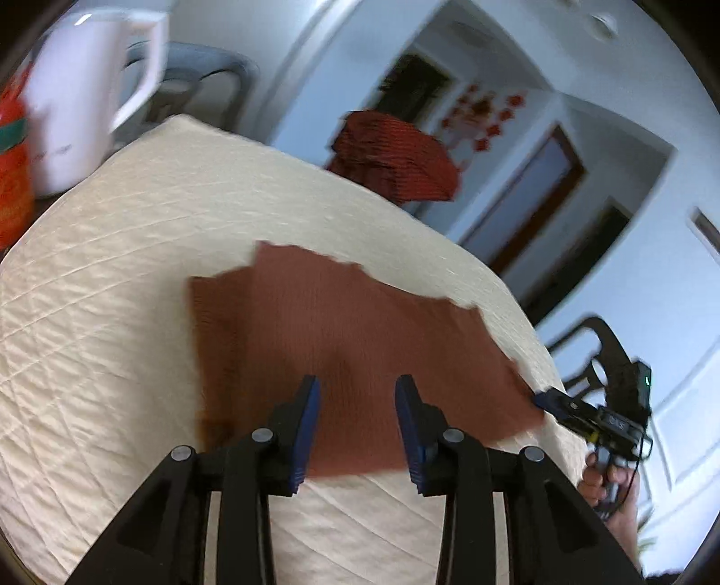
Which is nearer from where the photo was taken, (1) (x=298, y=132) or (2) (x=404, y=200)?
(2) (x=404, y=200)

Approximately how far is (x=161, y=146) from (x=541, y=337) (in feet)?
5.972

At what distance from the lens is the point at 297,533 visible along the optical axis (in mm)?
106

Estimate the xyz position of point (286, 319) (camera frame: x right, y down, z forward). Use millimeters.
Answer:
(-47, 7, 185)

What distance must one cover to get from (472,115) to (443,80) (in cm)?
81.5

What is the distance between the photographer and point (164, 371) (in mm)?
128

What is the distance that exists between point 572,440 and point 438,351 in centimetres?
36.1

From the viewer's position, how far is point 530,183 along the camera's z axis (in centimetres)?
223.6

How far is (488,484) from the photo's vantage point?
0.052 m

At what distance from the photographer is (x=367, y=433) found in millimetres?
162

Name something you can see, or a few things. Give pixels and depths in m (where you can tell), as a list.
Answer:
- flat rust-brown knitted cloth (342,342): 0.201 m
- cream quilted bench (113,270)

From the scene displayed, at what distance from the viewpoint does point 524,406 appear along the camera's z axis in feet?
0.909

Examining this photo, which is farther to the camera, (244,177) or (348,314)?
(244,177)

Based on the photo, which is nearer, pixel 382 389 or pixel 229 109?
pixel 382 389

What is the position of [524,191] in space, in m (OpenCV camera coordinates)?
(1.769, -1.222, 2.305)

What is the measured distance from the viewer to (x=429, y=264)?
45.4 cm

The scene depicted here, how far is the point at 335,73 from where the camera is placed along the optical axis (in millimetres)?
1264

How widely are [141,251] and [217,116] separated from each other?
54.7cm
